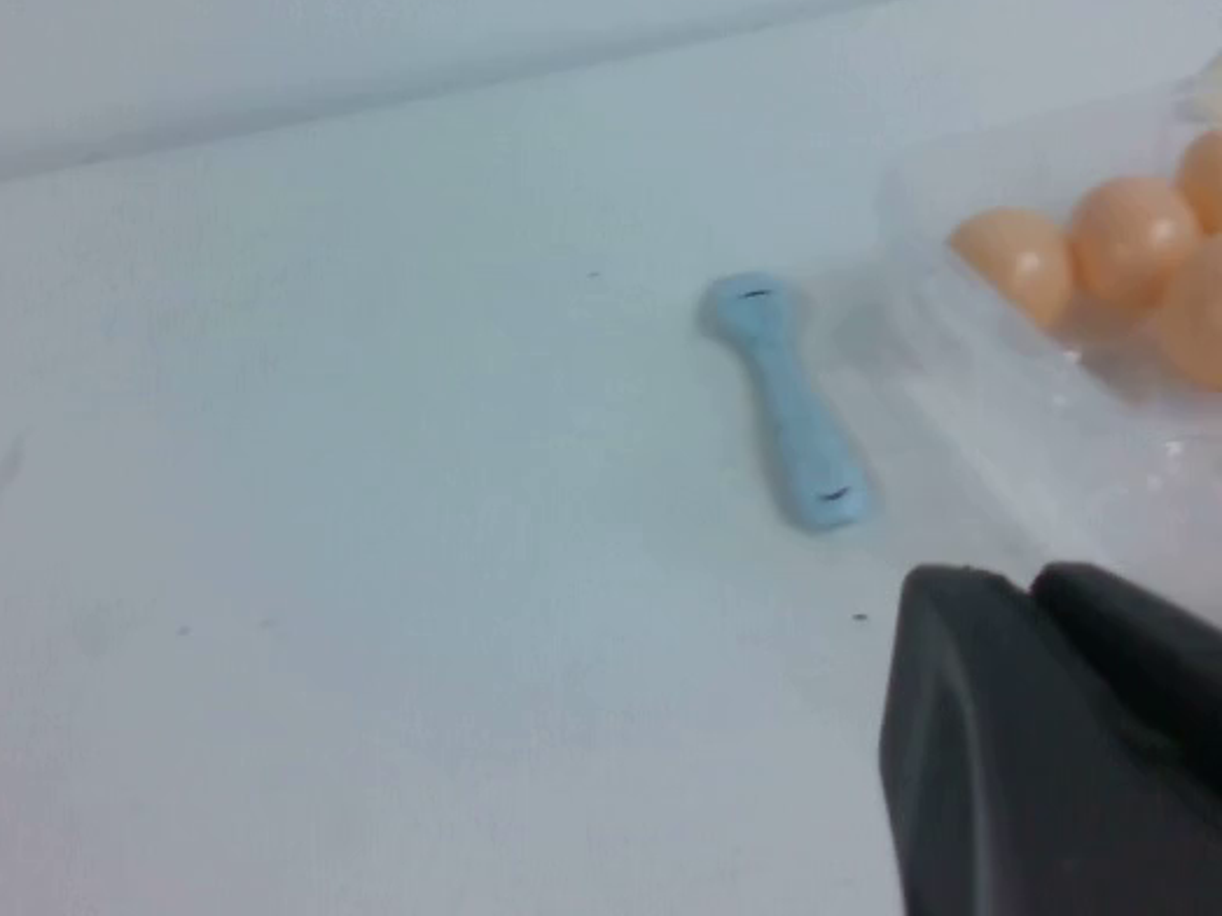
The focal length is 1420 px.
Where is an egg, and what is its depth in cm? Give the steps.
Position in the image: (1017, 248)
Opposite edges: (980, 214), (1069, 296)
Span in pixels = √((1069 − 980)² + (296 − 214)²) = 121 px
Physical span ≈ 4.2 cm
Distance = focal length × physical span / span in pixels = 1420 × 4.2 / 121 = 49.3 cm
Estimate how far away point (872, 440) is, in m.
0.465
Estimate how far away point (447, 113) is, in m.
0.759
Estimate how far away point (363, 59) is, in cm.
74.4
